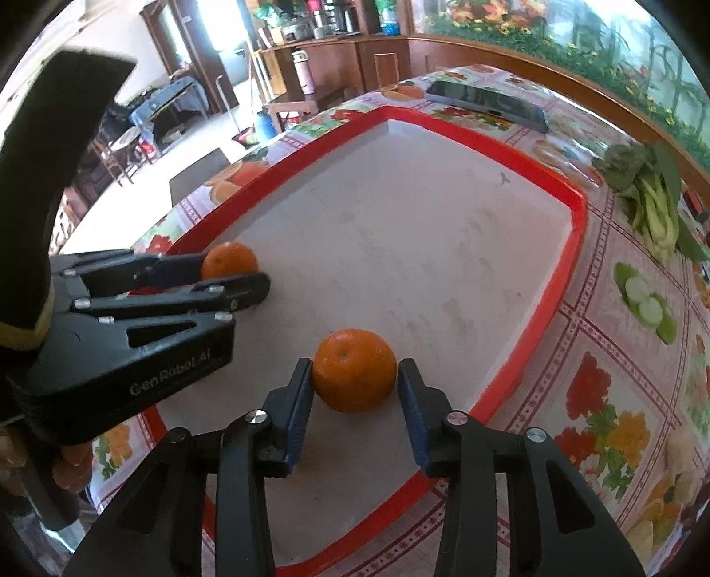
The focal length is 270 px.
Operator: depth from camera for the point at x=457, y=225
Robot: 16.6 cm
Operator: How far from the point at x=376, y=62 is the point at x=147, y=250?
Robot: 131.9 cm
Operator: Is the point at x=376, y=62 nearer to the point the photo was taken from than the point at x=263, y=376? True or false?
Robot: false
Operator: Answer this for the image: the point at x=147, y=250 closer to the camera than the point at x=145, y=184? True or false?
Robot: true
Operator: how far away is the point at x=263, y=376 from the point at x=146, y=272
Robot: 8.9 cm
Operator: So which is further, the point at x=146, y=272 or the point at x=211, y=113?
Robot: the point at x=211, y=113
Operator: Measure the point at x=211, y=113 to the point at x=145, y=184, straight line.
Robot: 144.9 cm
